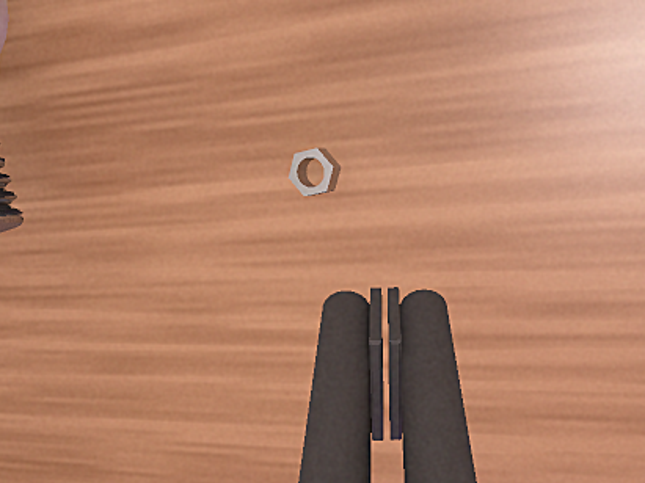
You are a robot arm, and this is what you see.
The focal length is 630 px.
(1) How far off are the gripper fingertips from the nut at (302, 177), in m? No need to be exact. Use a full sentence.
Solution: The nut at (302, 177) is located 0.05 m from the end effector's fingertips.
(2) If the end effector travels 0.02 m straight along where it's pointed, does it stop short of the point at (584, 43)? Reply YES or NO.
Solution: YES.
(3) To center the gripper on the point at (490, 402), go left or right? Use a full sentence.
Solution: Compared with the jaws, the point at (490, 402) is off to the right.
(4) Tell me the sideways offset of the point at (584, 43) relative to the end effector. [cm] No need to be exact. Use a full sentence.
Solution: The left-right offset of the point at (584, 43) with respect to the end effector is 4 cm right.
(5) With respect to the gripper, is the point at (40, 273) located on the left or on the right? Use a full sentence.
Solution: From the hand's current position, the point at (40, 273) is to the left.
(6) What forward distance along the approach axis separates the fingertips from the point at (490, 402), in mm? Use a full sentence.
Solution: The forward distance from the fingertips along the tool axis to the point at (490, 402) is 13 mm.
